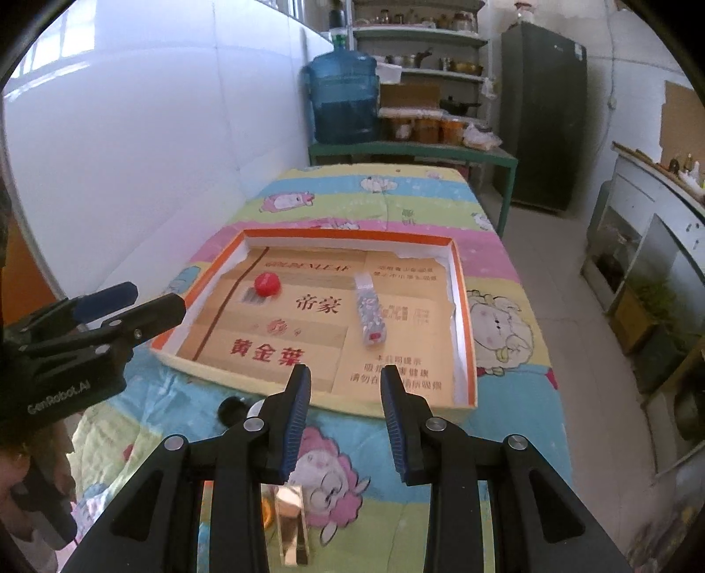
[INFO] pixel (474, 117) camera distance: 1.595 metres
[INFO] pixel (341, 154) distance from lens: 0.923 metres
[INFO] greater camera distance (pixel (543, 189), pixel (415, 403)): pixel (543, 189)
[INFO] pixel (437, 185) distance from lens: 0.555 metres
